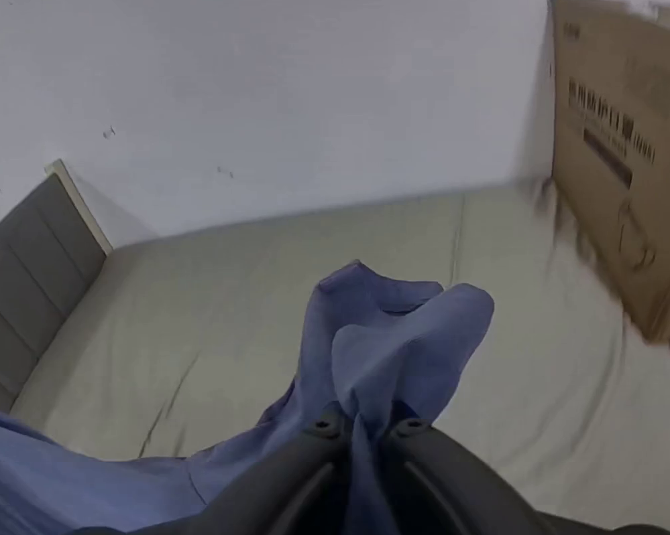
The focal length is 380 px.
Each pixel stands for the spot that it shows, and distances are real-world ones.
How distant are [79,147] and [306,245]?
840 mm

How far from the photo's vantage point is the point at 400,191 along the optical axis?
1050 millimetres

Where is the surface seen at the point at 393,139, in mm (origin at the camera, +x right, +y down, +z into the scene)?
(150, -335, 949)

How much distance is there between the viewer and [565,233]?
2.536ft

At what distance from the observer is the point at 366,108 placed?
90.2 cm

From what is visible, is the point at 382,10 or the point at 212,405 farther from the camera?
the point at 382,10

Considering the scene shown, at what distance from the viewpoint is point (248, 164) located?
103.9 cm

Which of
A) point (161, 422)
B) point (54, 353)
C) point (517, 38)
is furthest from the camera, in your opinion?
point (54, 353)

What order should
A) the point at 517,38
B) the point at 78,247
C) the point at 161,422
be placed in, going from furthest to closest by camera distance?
the point at 78,247 → the point at 517,38 → the point at 161,422

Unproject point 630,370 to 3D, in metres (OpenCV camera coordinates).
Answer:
(0.487, 0.180, 0.492)

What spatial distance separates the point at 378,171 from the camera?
101.5 centimetres

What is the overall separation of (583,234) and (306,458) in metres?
0.90

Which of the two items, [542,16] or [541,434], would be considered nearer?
[541,434]

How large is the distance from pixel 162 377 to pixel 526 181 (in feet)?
3.43

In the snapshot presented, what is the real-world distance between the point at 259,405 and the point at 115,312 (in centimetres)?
59.5

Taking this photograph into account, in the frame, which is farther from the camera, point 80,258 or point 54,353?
point 80,258

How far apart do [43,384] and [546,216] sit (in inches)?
54.22

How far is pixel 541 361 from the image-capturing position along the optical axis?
22.19 inches

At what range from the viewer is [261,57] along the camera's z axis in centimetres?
83.5

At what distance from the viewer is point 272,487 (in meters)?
0.07

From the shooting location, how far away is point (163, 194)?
1132mm

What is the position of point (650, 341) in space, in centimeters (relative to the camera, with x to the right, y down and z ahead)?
(55.3, 14.1, 51.2)

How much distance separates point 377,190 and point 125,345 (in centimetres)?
79.2
